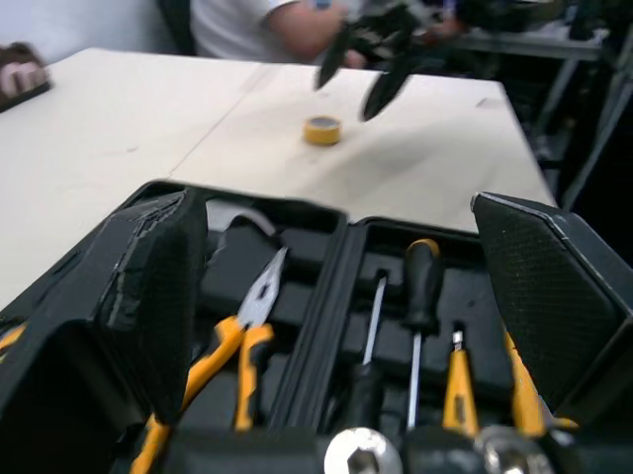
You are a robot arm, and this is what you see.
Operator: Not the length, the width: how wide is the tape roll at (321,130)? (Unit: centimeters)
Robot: 4.4
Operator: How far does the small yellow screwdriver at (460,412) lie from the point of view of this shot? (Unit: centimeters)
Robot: 19.9
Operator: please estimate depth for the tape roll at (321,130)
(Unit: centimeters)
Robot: 46.1
